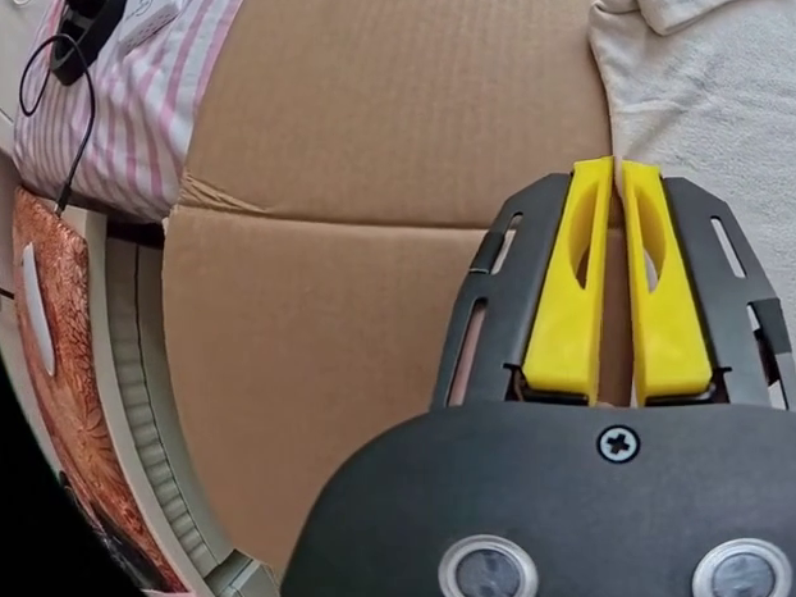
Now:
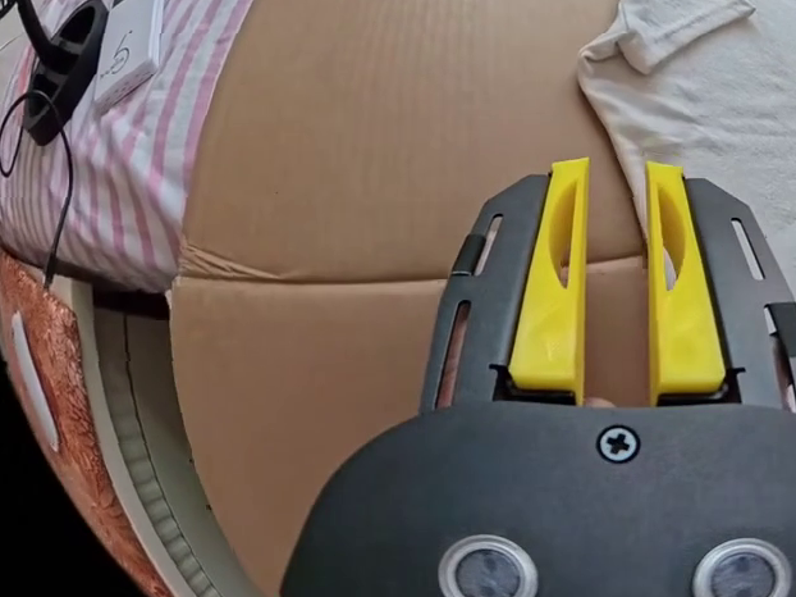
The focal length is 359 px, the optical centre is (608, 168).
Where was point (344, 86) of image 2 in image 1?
[347, 28]
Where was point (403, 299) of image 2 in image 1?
[374, 243]
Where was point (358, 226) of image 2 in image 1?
[341, 165]
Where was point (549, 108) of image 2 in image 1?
[549, 60]
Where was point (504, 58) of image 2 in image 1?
[510, 6]
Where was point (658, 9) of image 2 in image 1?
out of view
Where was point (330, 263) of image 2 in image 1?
[311, 199]
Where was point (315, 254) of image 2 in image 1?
[298, 190]
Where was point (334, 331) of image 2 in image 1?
[306, 266]
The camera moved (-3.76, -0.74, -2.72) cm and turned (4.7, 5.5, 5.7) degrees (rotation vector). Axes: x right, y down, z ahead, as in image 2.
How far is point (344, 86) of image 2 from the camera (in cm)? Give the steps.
Match in image 1: (347, 28)
Lens distortion: too large to triangulate
Depth ≈ 30.1 cm
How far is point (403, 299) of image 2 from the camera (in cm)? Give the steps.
Match in image 1: (374, 243)
Lens distortion: too large to triangulate
Depth ≈ 25.0 cm
